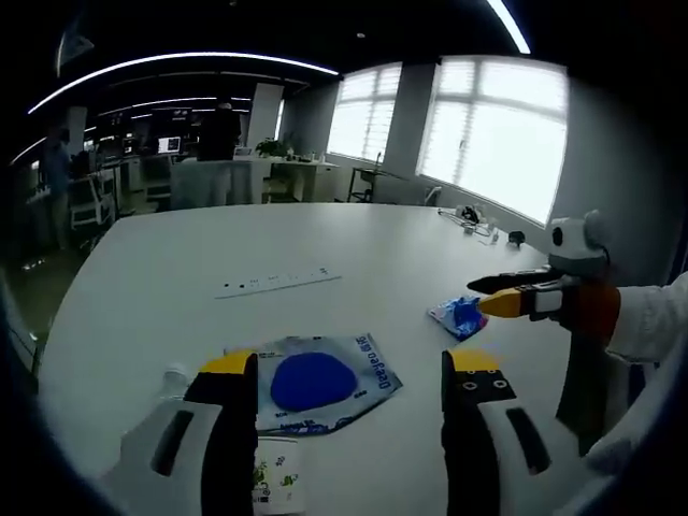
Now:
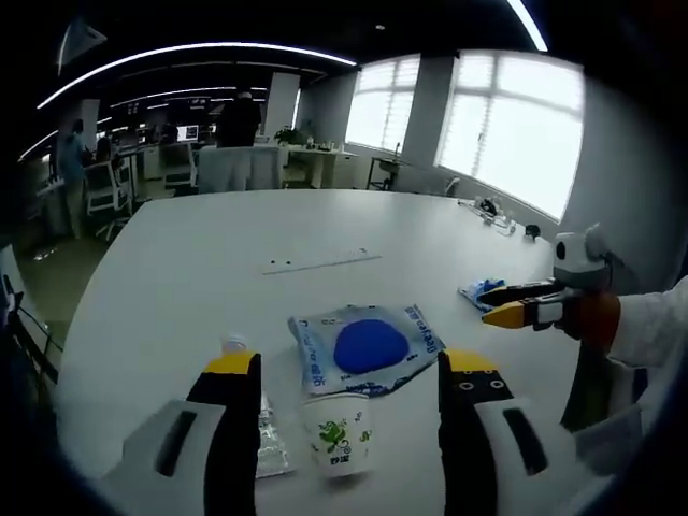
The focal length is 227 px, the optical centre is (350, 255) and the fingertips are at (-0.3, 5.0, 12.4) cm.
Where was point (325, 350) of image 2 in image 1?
[262, 385]
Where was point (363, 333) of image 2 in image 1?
[305, 368]
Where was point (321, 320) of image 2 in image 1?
[259, 353]
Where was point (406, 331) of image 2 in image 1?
[355, 365]
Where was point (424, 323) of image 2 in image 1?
[376, 355]
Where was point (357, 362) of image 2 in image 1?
[295, 399]
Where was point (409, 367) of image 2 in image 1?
[355, 405]
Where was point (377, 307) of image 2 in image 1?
[324, 339]
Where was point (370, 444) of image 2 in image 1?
[294, 488]
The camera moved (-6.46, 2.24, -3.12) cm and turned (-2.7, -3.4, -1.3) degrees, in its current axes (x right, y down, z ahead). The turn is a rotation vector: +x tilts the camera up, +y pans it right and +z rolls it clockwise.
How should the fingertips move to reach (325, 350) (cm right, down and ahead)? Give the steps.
In image 1: (262, 385)
Lens distortion: too large to triangulate
Depth: about 26.6 cm
Right of the camera: about -3.1 cm
Down from the camera: about 12.0 cm
From the fingertips = (right, down, depth) - fingertips = (-3.1, 12.0, 26.6) - (-0.3, 5.0, 12.4) = (-2.8, 7.0, 14.2) cm
Between the fingers? no
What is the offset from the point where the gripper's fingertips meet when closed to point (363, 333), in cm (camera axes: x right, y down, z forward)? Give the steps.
In image 1: (305, 368)
Lens distortion: too large to triangulate
Depth: about 30.2 cm
Right of the camera: about 1.9 cm
Down from the camera: about 10.9 cm
From the fingertips = (right, down, depth) - fingertips = (1.9, 10.9, 30.2) - (-0.3, 5.0, 12.4) = (2.2, 5.9, 17.8) cm
Between the fingers? no
